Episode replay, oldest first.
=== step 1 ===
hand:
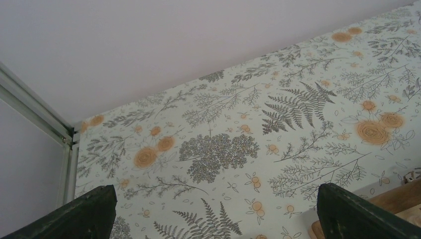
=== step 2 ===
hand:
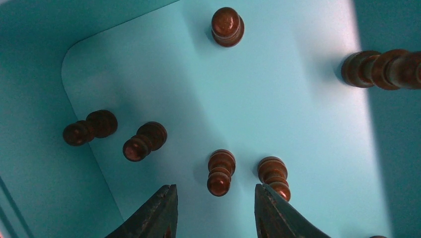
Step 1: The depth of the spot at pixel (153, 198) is 12.4 inches.
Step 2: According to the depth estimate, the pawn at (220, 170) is 4.0 inches from the camera.
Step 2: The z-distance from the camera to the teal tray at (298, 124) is 4.4 inches.
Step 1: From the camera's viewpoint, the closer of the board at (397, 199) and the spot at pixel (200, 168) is the board at (397, 199).
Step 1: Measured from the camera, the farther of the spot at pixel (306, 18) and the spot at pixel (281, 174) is the spot at pixel (306, 18).
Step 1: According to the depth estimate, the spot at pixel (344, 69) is 16.6 inches from the camera.
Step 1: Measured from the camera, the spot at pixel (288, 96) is 15.7 inches away.
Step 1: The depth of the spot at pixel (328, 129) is 13.5 inches.
